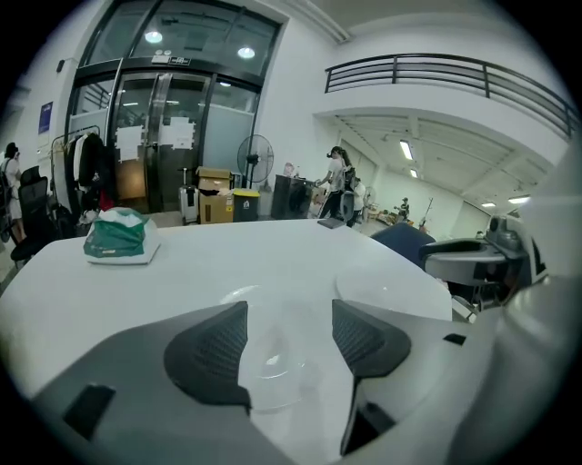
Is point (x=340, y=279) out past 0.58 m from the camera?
no

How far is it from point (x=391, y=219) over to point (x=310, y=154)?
about 3.72 m

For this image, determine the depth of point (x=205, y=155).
about 2.02 m

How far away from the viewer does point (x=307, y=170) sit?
about 3.04 m

